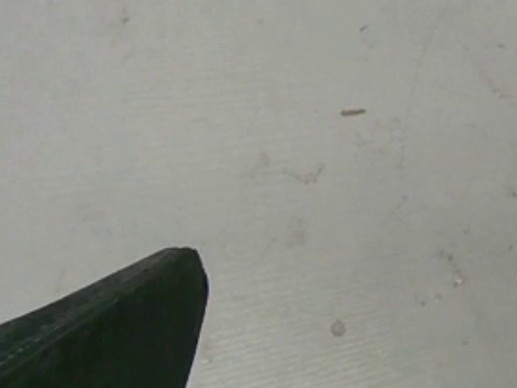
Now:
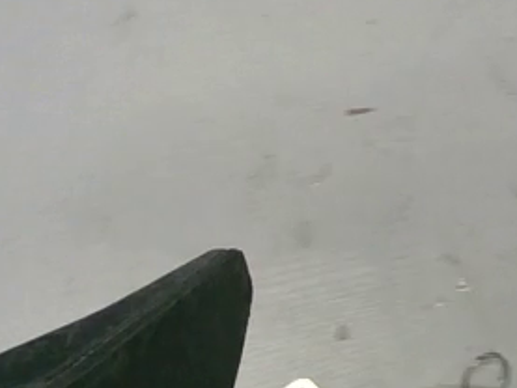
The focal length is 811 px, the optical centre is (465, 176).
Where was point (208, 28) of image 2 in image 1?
[202, 32]
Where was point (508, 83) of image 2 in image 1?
[499, 86]
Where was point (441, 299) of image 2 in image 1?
[436, 295]
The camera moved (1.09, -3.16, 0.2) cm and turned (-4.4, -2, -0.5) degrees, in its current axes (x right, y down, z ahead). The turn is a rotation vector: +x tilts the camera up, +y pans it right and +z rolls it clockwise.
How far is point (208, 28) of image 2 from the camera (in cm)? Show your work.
Match in image 1: (202, 32)
Lens distortion: small
Corrected for the turn = (202, 32) rotated by (4.4, 2, 0.5) degrees = (230, -34)
Parallax in y = -34 − 28 = -62 px
Pixels from centre = -34 − 176 = -210 px
Depth = (focal length × move down − pixels from centre × move ahead) ÷ parallax = (811 × (-3.16) − (-210) × 0.2) ÷ (-62) = (-2562.76 − (-42)) ÷ (-62) = -2520.76 ÷ (-62) = 40.7 cm
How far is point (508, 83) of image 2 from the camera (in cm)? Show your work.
Match in image 1: (499, 86)
Lens distortion: small
Corrected for the turn = (499, 86) rotated by (4.4, 2, 0.5) degrees = (529, 22)
Parallax in y = 22 − 83 = -61 px
Pixels from centre = 22 − 176 = -154 px
Depth = (focal length × move down − pixels from centre × move ahead) ÷ parallax = (811 × (-3.16) − (-154) × 0.2) ÷ (-61) = (-2562.76 − (-30.8)) ÷ (-61) = -2531.96 ÷ (-61) = 41.5 cm
